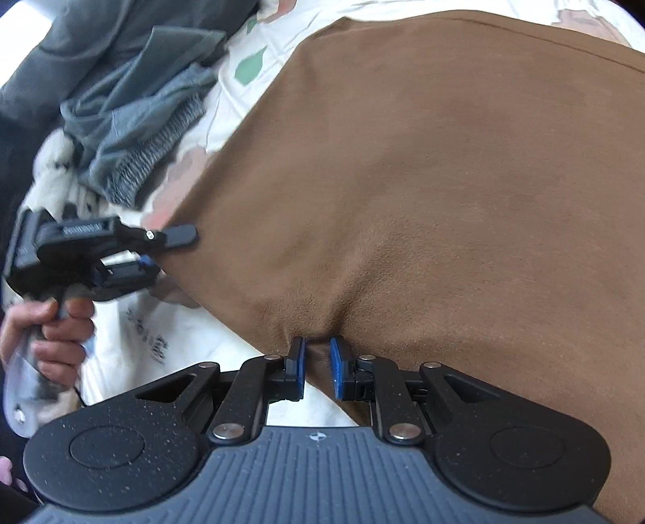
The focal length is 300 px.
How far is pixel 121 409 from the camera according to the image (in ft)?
0.178

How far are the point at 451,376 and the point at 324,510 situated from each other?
0.194 feet

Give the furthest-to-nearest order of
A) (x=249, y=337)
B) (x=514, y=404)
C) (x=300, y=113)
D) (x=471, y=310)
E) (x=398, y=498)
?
(x=300, y=113), (x=249, y=337), (x=471, y=310), (x=514, y=404), (x=398, y=498)

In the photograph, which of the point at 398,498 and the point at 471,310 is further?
the point at 471,310

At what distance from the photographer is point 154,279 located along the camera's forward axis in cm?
24.7

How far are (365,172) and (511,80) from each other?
0.129 metres

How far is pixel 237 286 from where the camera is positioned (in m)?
0.198

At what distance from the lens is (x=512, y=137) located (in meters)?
0.134

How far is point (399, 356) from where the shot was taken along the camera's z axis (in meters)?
0.126

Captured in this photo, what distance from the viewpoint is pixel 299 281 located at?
170 millimetres

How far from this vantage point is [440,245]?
140 millimetres

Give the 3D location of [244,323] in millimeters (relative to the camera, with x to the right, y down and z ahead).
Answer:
(-47, 33, 185)

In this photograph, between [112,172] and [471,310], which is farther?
[112,172]

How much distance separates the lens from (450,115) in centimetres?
15.7

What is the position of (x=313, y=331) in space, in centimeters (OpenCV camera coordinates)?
(-0.2, 3.0, 14.6)

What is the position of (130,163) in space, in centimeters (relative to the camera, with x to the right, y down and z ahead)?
(-24.8, -14.3, 32.4)

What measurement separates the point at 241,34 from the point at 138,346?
52.9cm

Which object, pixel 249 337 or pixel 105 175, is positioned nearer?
pixel 249 337

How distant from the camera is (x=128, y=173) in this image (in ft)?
1.065

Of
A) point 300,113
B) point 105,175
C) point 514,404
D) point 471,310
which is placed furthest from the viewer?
point 105,175

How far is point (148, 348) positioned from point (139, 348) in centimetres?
2.1

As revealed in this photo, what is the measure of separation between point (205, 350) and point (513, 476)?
0.690 feet

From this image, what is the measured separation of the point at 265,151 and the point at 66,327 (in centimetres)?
23.1
